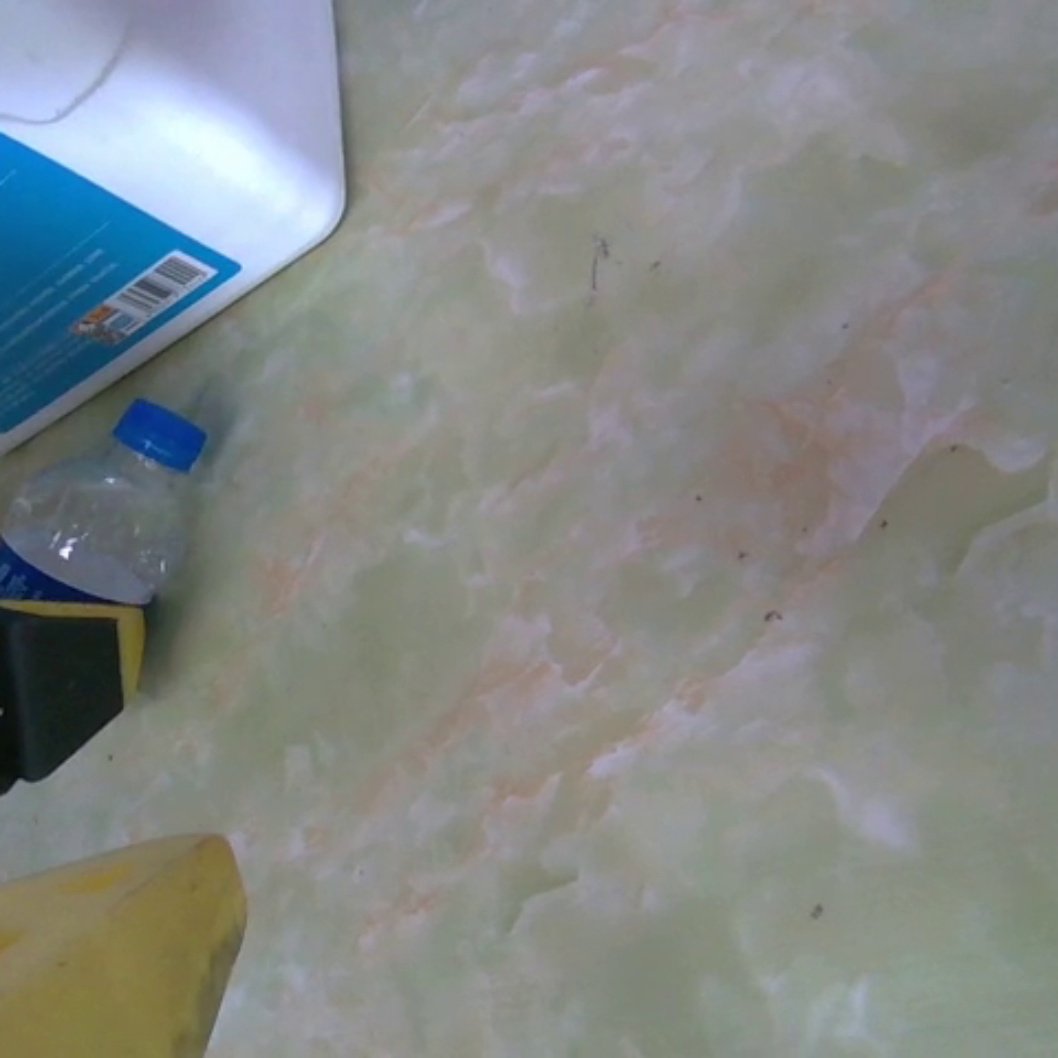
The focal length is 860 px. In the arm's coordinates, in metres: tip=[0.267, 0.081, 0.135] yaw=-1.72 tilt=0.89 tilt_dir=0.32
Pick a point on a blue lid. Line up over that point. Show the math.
Blue lid: at (153, 430)
Where the gripper would land: (929, 842)
Offset right in the picture ≈ -0.265 m
Offset up in the picture ≈ 0.152 m
Picture right, in the arm's axes = (cos(yaw), sin(yaw)) = (cos(-1.72), sin(-1.72)) = (-0.149, -0.989)
Picture up, in the arm's axes = (-sin(yaw), cos(yaw)) = (0.989, -0.149)
Move = offset right · picture right + offset up · picture up = -0.265 · (-0.149, -0.989) + 0.152 · (0.989, -0.149) = (0.190, 0.239) m
Goal = tip + move = (0.267, 0.081) + (0.190, 0.239) = (0.457, 0.320) m
Distance to move = √(0.190² + 0.239²) = 0.305 m
Lined up already (within 0.02 m)? 0.305 ≥ 0.02, so no
